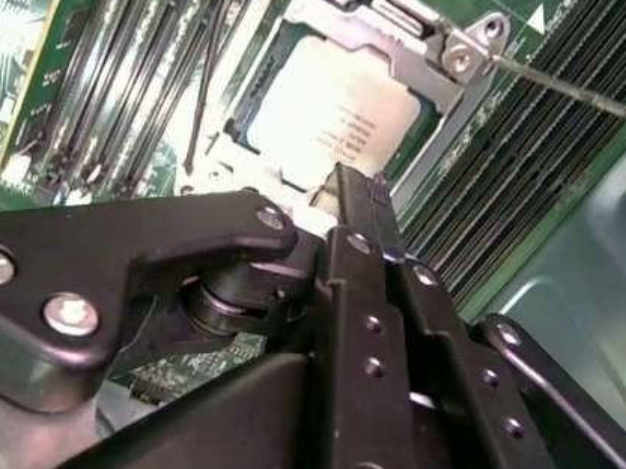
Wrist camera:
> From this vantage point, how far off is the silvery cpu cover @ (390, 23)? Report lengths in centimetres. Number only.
17.1
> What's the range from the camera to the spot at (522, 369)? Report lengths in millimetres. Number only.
110
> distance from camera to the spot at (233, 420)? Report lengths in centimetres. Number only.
7.2
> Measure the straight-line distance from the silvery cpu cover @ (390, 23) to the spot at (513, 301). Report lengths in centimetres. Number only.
11.0
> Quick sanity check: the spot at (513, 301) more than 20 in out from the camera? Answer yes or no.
No.
